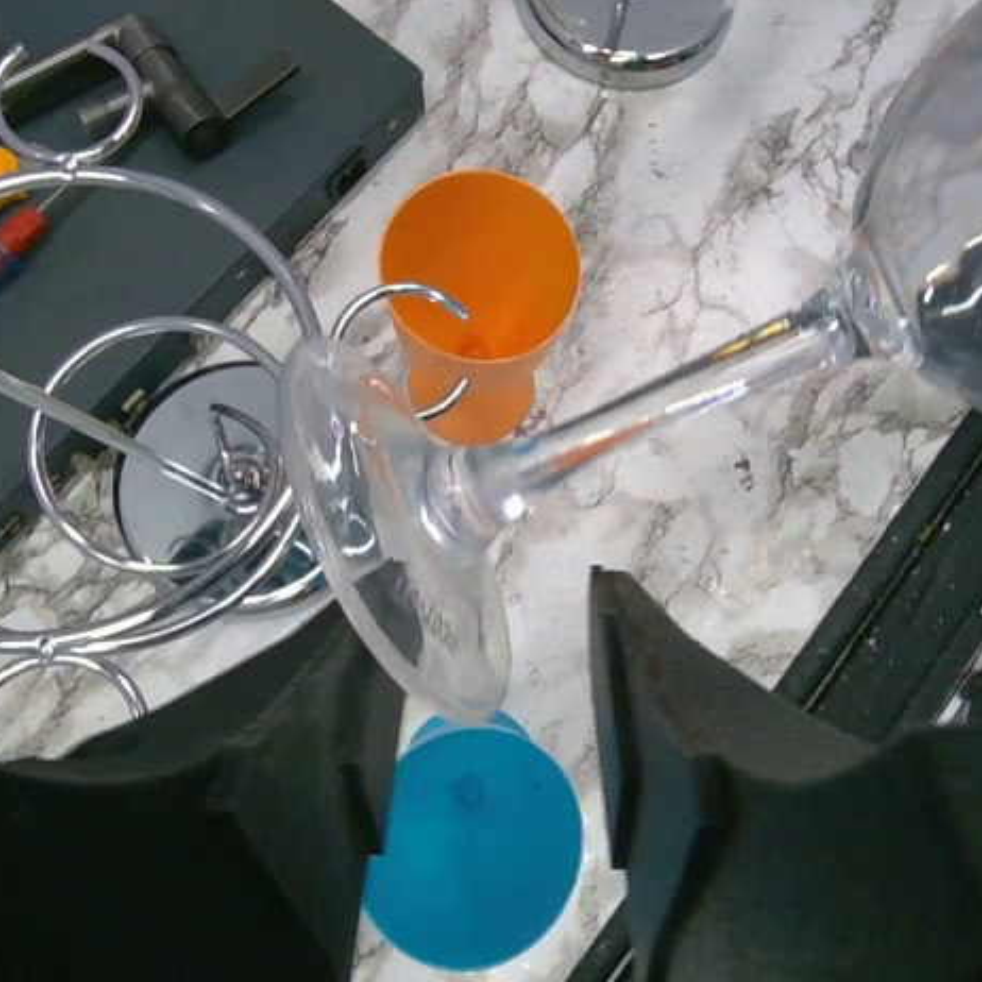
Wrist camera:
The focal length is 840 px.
[request] The orange cup at <479, 236> — how far ahead of the fingertips along the approach axis?
[reply] Something like 25.2 centimetres.
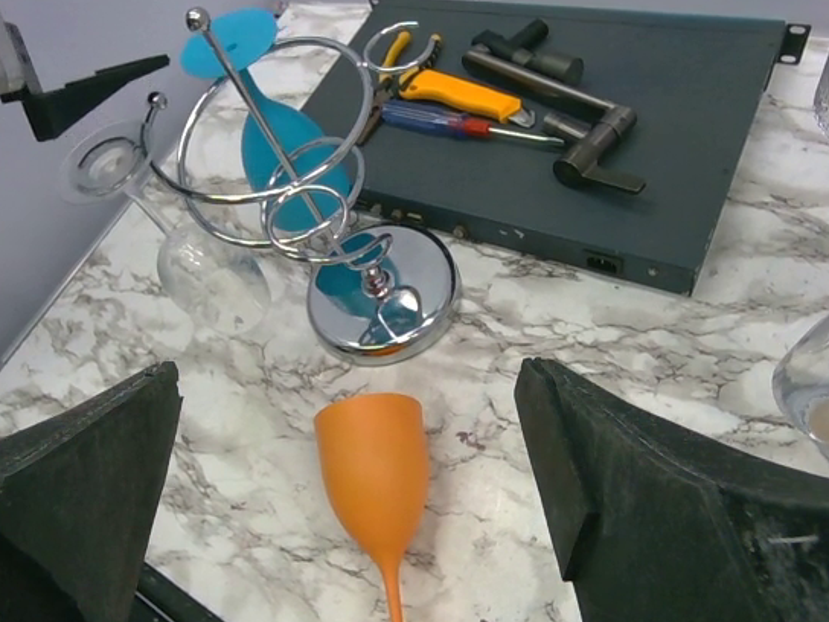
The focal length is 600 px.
[request] The orange goblet at <368, 435> — how far ahead of the fingertips along the approach axis?
[reply] Something like 11.7 centimetres.
